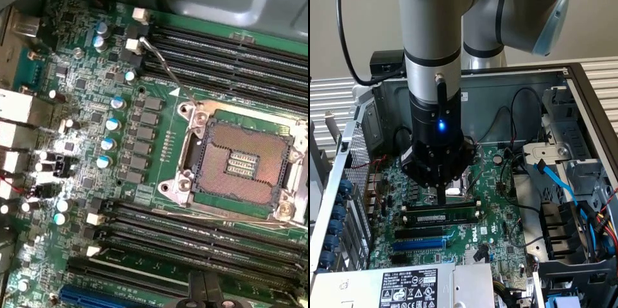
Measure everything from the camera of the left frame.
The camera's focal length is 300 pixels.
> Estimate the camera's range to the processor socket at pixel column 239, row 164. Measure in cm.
It's roughly 20.4 centimeters from the lens.
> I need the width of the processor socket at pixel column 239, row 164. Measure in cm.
roughly 5.7 centimeters
